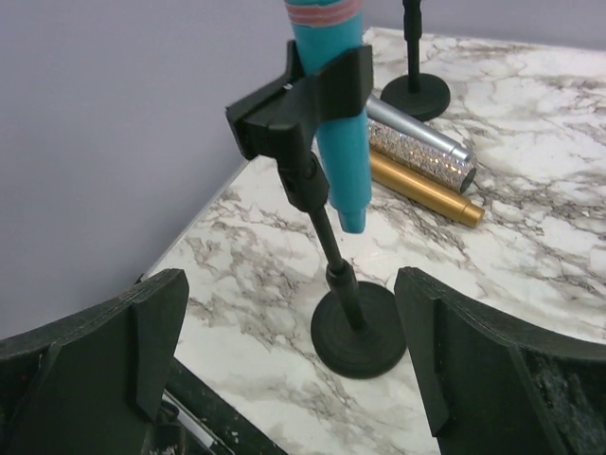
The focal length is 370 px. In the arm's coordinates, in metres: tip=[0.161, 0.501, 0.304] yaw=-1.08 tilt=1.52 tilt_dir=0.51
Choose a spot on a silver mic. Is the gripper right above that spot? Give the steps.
Silver mic: pixel (420, 142)
Going straight down, the gripper lands at: (373, 416)
Error right in the image ≈ 0.106 m
Error up in the image ≈ 0.322 m
Image right, in the arm's axes = (cos(yaw), sin(yaw)) = (cos(-1.08), sin(-1.08)) = (0.471, -0.882)
Image up, in the arm's axes = (-sin(yaw), cos(yaw)) = (0.882, 0.471)
Move = error right × image right + error up × image up = 0.106 × (0.471, -0.882) + 0.322 × (0.882, 0.471) = (0.334, 0.058) m
Goal = tip + move = (0.161, 0.501) + (0.334, 0.058) = (0.495, 0.559) m
Length of the move = √(0.334² + 0.058²) = 0.339 m
Lined up (within 0.02 m)? 0.339 ≥ 0.02, so no
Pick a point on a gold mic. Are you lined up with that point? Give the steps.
Gold mic: pixel (426, 191)
Going straight down, the gripper lands at: (373, 416)
Error right in the image ≈ 0.099 m
Error up in the image ≈ 0.244 m
Image right, in the arm's axes = (cos(yaw), sin(yaw)) = (cos(-1.08), sin(-1.08)) = (0.471, -0.882)
Image up, in the arm's axes = (-sin(yaw), cos(yaw)) = (0.882, 0.471)
Move = error right × image right + error up × image up = 0.099 × (0.471, -0.882) + 0.244 × (0.882, 0.471) = (0.262, 0.028) m
Goal = tip + move = (0.161, 0.501) + (0.262, 0.028) = (0.423, 0.529) m
Length of the move = √(0.262² + 0.028²) = 0.263 m
Lined up (within 0.02 m)? 0.263 ≥ 0.02, so no
